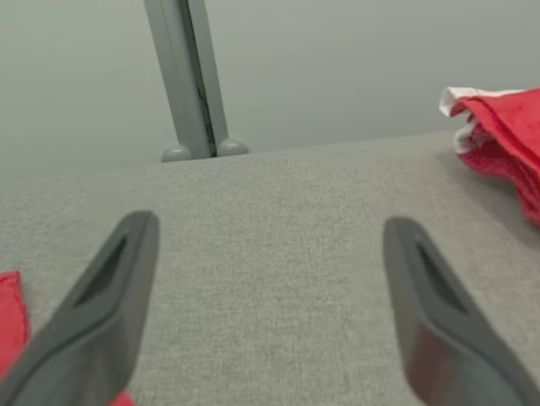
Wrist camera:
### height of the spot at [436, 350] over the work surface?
It's 4.1 inches up.

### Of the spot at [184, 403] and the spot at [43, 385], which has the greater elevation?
It's the spot at [43, 385].

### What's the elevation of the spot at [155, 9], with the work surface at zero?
Its height is 1.9 inches.

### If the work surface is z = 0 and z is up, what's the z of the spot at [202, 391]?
Its height is 0.0 inches.

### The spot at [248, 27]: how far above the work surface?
It's 0.8 inches up.

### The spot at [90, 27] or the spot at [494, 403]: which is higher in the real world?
The spot at [494, 403] is higher.

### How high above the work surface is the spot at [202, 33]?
It's 0.7 inches up.

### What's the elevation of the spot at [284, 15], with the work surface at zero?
Its height is 1.2 inches.

